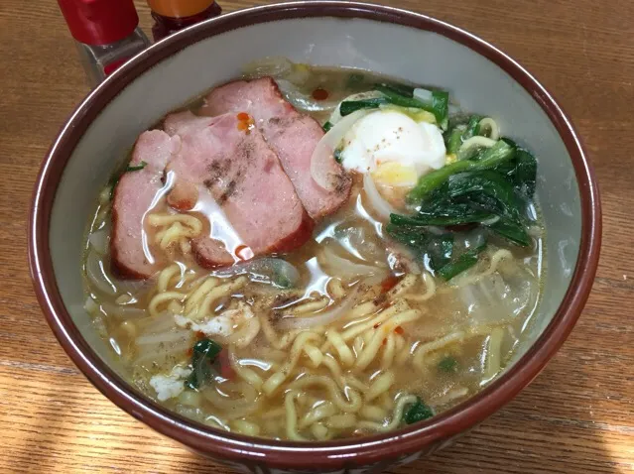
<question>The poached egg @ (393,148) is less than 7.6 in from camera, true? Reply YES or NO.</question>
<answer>NO</answer>
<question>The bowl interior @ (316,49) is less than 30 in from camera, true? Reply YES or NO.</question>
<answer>YES</answer>
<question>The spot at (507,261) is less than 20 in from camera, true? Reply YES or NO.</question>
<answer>YES</answer>
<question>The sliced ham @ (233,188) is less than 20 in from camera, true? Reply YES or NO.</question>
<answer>YES</answer>
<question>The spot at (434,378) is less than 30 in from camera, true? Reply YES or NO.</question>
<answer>YES</answer>
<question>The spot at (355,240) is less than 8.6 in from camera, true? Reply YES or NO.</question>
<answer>NO</answer>
